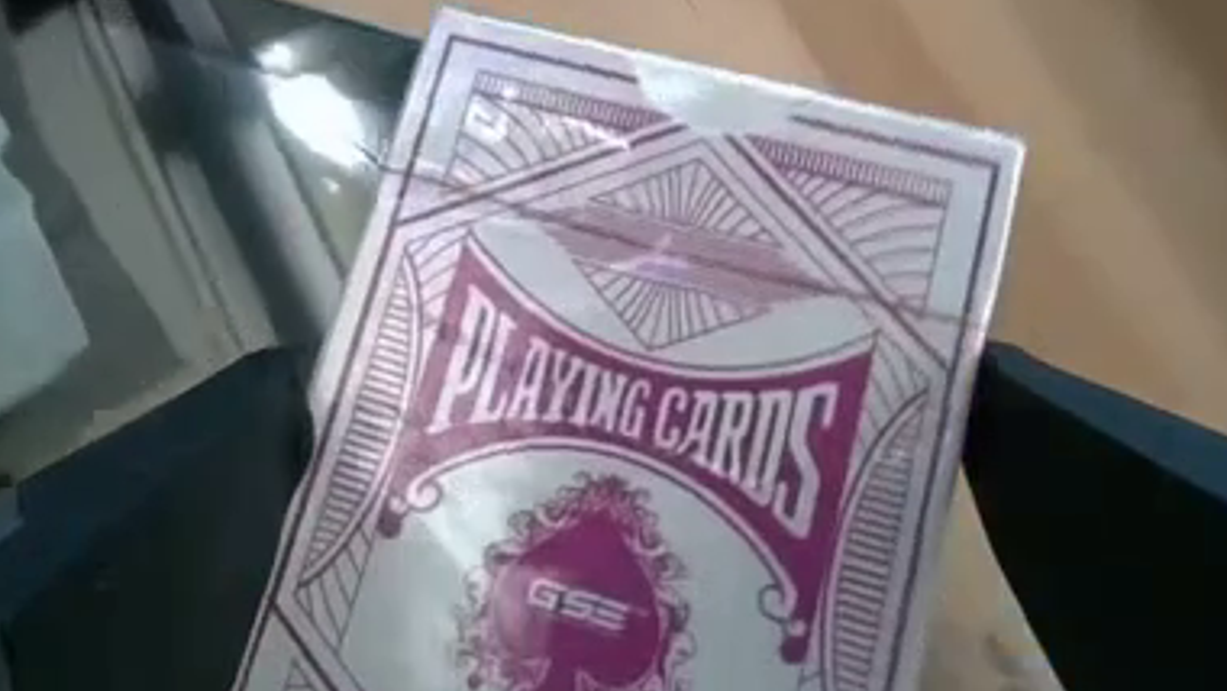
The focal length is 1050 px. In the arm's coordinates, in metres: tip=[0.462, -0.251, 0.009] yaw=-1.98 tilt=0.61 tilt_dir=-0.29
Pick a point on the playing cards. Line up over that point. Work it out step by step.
Playing cards: at (628, 427)
Spot straight below the gripper: (635, 398)
Offset right in the image: about -0.001 m
Offset up in the image: about -0.004 m
Image right, in the arm's axes = (cos(yaw), sin(yaw)) = (cos(-1.98), sin(-1.98)) = (-0.398, -0.917)
Image up, in the arm's axes = (-sin(yaw), cos(yaw)) = (0.917, -0.398)
Move = offset right * image right + offset up * image up = -0.001 * (-0.398, -0.917) + (-0.004) * (0.917, -0.398) = (-0.003, 0.003) m
New position = tip + move = (0.462, -0.251) + (-0.003, 0.003) = (0.459, -0.248) m
Length of the move = sqrt((-0.003)^2 + 0.003^2) = 0.004 m
Lined up already (within 0.02 m)? 0.004 < 0.02, so yes
